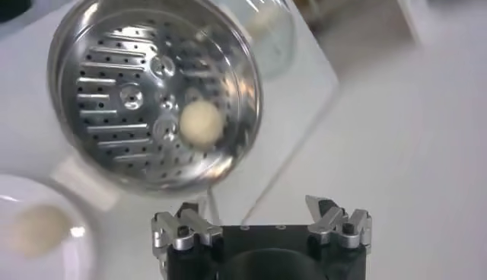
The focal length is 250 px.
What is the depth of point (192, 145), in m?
0.434
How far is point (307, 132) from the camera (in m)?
0.787
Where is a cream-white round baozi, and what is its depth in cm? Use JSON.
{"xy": [201, 122], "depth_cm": 40.4}
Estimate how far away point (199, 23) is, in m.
0.427
